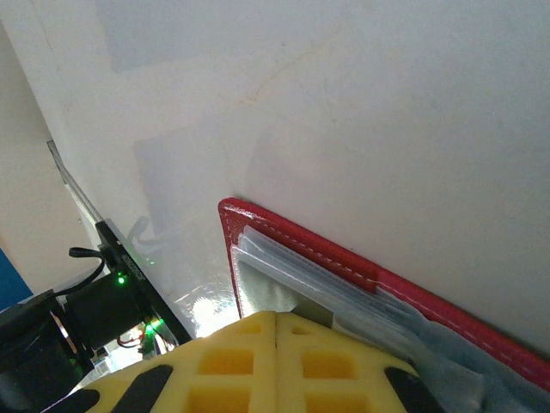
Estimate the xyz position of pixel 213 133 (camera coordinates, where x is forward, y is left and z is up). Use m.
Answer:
(0.106, 0.019, 0.023)

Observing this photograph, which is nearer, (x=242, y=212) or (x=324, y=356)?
(x=324, y=356)

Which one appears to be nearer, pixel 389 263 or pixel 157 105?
pixel 389 263

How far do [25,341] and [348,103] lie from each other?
1.063 ft

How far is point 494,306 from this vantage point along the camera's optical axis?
56mm

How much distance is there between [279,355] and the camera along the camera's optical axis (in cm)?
6.7

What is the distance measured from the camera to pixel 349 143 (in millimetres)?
66

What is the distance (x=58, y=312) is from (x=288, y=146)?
0.310 meters

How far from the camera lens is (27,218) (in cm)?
55.1

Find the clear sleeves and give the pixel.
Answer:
(344, 284)

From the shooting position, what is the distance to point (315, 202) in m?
0.081

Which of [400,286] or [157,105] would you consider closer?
[400,286]

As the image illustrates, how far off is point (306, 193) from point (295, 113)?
0.020m

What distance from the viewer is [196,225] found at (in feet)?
0.505

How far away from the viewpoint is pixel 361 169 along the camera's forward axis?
0.066 m

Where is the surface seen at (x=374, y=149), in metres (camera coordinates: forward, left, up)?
(0.062, -0.019, 0.011)

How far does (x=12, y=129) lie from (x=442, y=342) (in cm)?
59.0

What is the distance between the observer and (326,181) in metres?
0.076
